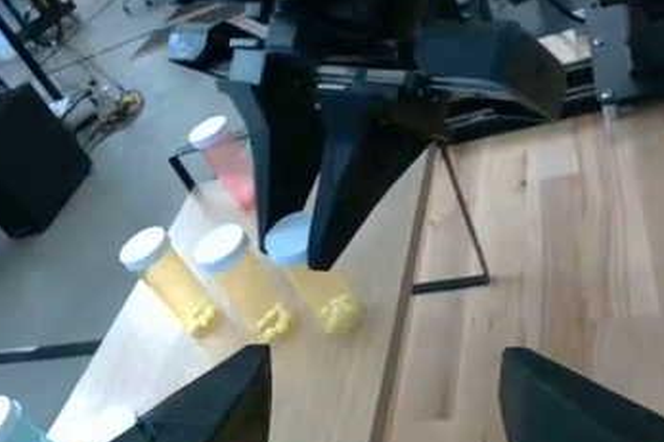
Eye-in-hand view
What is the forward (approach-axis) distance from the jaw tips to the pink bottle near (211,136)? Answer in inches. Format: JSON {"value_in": 11.8}
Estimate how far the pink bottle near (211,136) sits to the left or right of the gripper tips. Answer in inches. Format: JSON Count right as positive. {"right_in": -3.7}
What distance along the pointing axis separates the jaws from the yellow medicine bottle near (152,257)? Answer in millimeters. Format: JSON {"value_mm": 200}
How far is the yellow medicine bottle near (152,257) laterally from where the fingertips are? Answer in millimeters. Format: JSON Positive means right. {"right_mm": -106}
